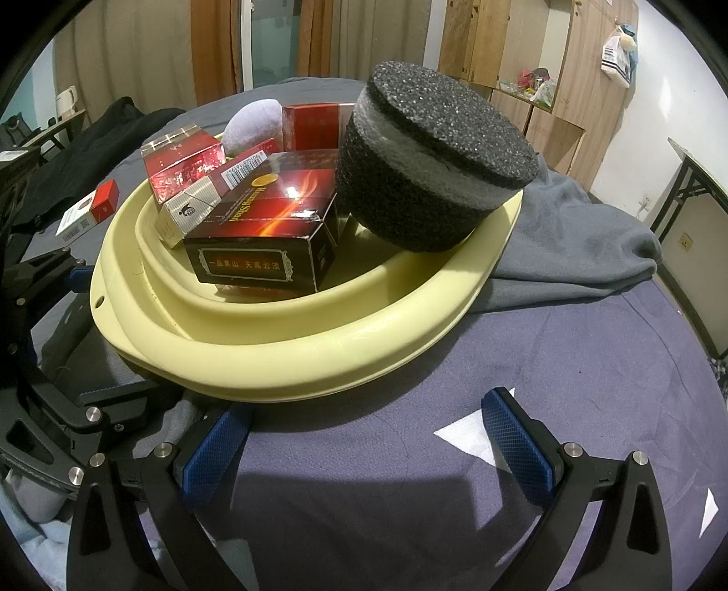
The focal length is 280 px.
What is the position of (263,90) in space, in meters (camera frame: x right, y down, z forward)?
(-0.214, -0.469, 0.452)

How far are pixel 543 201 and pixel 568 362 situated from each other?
0.415 ft

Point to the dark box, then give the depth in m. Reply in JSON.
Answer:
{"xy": [269, 236], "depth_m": 0.092}

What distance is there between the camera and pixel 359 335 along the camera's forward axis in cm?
7.3

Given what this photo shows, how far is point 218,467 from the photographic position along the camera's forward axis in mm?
73

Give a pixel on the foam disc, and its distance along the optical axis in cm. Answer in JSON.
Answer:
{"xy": [432, 159], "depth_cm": 6.2}

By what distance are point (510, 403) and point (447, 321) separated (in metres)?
0.04

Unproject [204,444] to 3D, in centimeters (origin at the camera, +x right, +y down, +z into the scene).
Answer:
(-4.8, 4.1, 6.9)

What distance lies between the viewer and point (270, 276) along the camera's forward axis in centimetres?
10.4

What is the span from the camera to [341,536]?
78 millimetres

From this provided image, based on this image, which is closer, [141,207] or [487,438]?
[487,438]

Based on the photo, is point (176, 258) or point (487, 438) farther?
point (176, 258)

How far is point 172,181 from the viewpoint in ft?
0.45

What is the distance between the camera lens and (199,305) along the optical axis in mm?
100

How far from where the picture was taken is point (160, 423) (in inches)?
3.76

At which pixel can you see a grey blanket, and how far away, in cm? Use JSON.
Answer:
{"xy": [578, 236], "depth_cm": 15.9}

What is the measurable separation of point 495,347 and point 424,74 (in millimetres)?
120

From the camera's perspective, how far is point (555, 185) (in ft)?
0.64

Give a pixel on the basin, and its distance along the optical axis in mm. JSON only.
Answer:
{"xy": [282, 359], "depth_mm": 70}

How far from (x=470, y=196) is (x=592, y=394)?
0.13m

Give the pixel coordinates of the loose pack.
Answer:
[89, 208]

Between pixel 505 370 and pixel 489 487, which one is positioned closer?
pixel 489 487
